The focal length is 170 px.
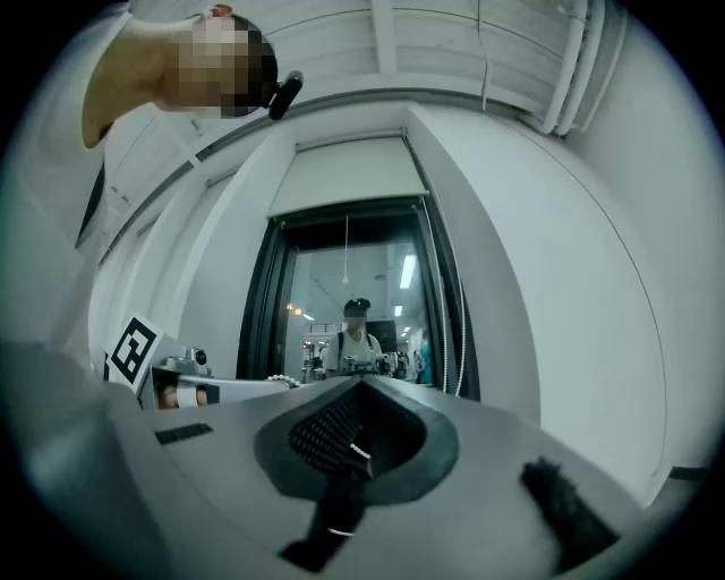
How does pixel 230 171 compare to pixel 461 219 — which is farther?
pixel 230 171

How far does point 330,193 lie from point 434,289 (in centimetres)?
61.9

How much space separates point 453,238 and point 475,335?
1.061ft

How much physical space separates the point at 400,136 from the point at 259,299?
1290mm

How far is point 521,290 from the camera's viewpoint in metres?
0.248

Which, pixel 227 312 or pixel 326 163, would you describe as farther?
pixel 326 163

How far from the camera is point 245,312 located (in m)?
0.557

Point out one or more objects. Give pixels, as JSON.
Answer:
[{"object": "thin pull cord", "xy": [347, 255]}]

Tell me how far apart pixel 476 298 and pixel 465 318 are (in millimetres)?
76

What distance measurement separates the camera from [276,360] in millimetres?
652

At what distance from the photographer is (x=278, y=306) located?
720mm

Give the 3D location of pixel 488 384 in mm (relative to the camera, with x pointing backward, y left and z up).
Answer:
(-343, -313, -239)

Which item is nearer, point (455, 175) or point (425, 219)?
point (455, 175)

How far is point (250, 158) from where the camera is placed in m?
0.628

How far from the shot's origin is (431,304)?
1.941 ft

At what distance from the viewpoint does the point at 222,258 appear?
0.469 meters

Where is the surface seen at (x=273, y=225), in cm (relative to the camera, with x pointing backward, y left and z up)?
(-75.0, 44.5, 31.3)

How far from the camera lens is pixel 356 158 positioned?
32.89 inches
